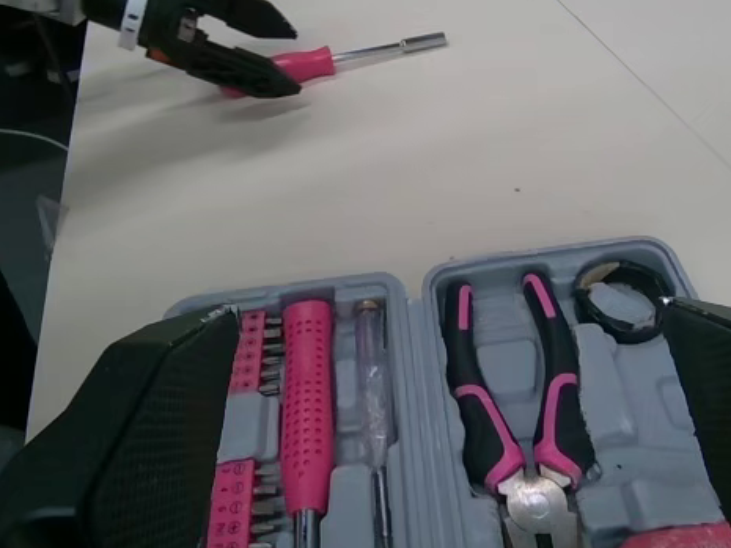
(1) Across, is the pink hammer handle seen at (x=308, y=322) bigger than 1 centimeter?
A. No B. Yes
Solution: B
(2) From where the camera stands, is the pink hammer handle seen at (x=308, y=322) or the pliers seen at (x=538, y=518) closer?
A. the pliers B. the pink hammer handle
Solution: A
